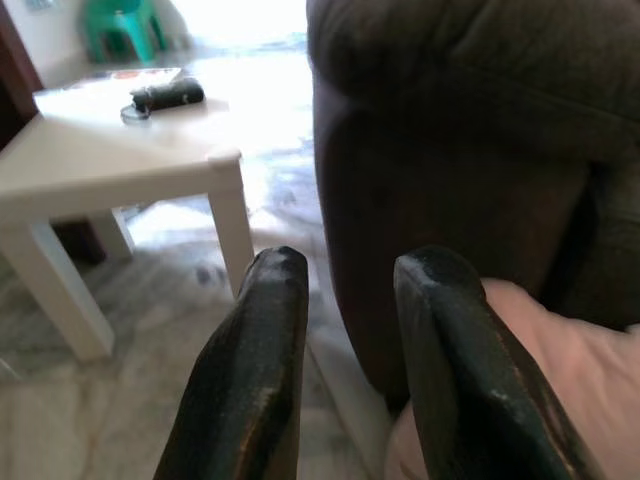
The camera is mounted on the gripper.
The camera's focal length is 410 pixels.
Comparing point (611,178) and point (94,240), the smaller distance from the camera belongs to point (611,178).
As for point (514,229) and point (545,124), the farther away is point (514,229).
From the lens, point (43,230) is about 54.9 cm away.
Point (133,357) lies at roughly 73.5 cm from the camera.
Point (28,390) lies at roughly 70.7 cm from the camera.
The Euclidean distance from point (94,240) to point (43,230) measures 34.9 cm.
